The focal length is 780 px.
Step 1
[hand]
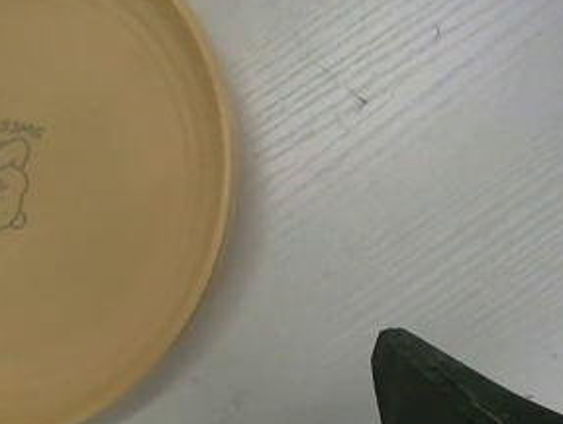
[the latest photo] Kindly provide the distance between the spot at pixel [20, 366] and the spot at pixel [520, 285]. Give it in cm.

18.9 centimetres

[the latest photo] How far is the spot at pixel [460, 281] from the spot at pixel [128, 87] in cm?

14.2 centimetres

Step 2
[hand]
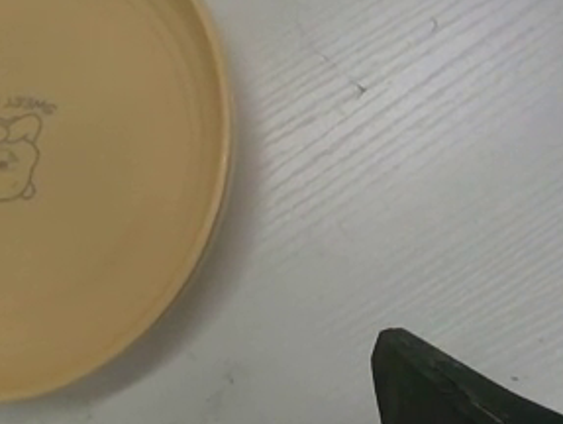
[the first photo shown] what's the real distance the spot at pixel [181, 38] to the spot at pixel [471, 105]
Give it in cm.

11.0 centimetres

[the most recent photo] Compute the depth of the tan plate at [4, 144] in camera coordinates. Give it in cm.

30.6 centimetres

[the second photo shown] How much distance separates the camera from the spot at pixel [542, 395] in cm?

30.0 centimetres

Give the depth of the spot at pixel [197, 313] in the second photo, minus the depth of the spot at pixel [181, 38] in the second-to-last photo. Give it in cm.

4.2 centimetres

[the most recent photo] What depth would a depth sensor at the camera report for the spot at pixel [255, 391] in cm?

30.9 centimetres

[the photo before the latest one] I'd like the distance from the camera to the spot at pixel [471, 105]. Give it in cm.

29.9 centimetres

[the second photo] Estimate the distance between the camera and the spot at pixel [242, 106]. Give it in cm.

31.8 centimetres

